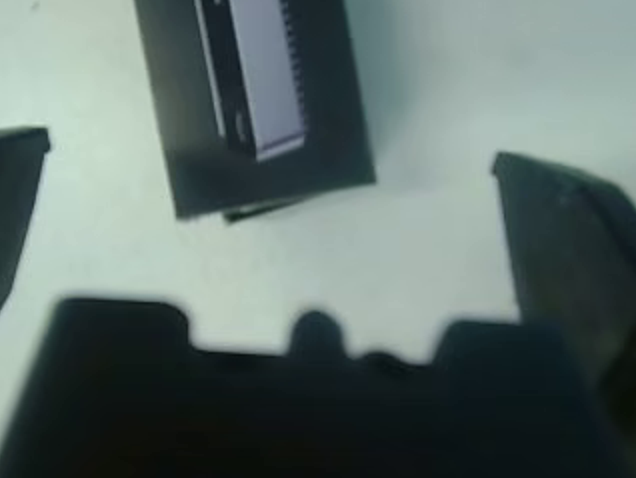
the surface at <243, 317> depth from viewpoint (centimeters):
21.0
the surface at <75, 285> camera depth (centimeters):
20.9
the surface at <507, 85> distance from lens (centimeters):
20.0
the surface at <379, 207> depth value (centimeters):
20.5
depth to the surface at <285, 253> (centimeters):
20.7
